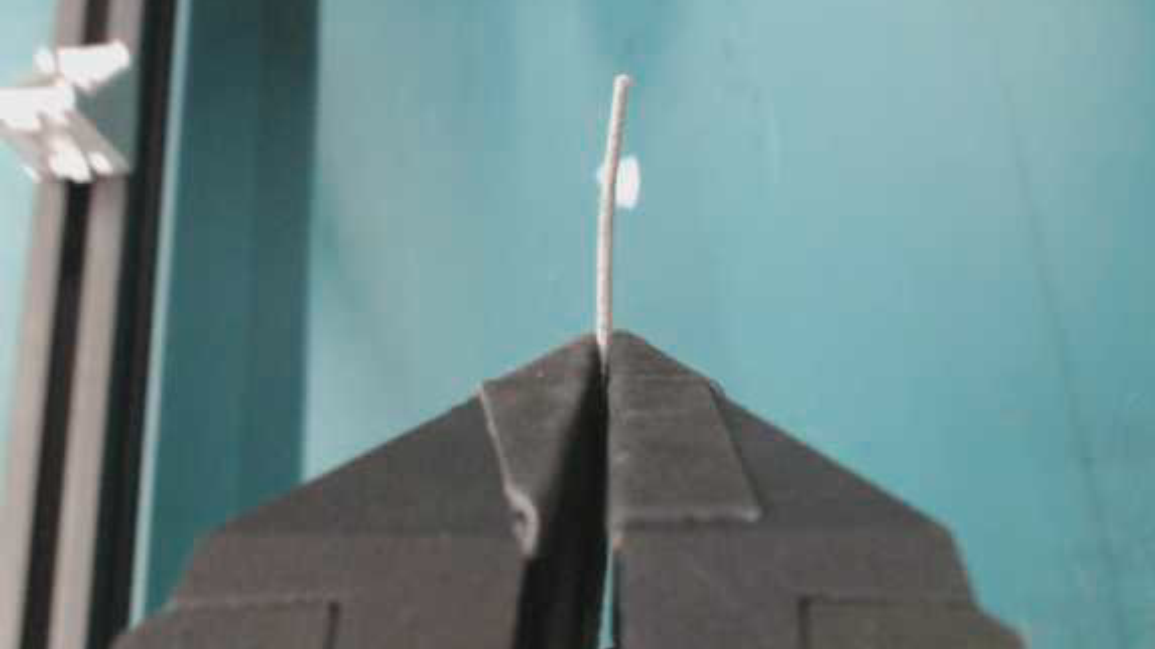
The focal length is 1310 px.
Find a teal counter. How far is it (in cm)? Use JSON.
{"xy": [968, 134], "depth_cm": 30.6}
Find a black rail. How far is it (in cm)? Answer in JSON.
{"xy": [81, 335], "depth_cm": 26.3}
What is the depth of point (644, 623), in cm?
7.4
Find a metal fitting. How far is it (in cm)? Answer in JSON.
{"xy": [61, 111], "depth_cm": 25.0}
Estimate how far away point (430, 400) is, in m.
0.29
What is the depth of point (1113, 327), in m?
0.29
